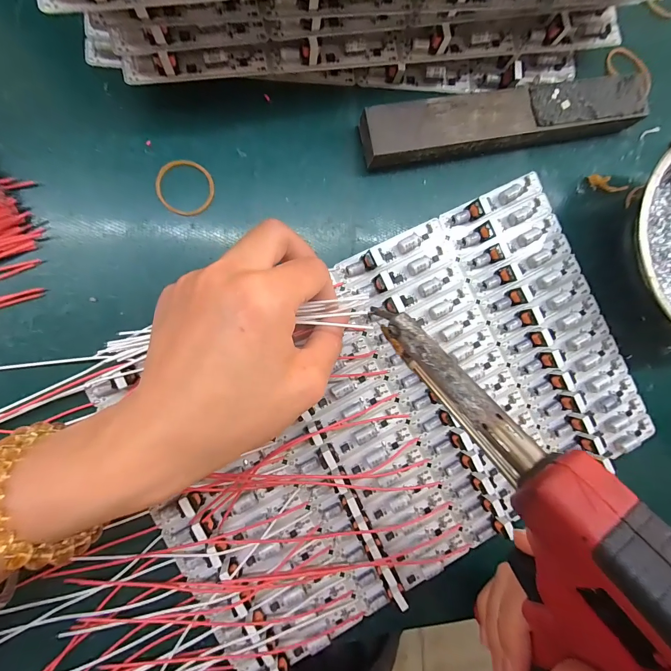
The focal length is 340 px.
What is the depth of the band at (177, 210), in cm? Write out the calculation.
Opposite edges: (155, 188), (215, 188)
Real span ~ 3.4 cm
Apparent span = 215 - 155 = 60 px
Depth = focal length * real span / apparent span = 340 * 3.4 / 60 = 19.3 cm
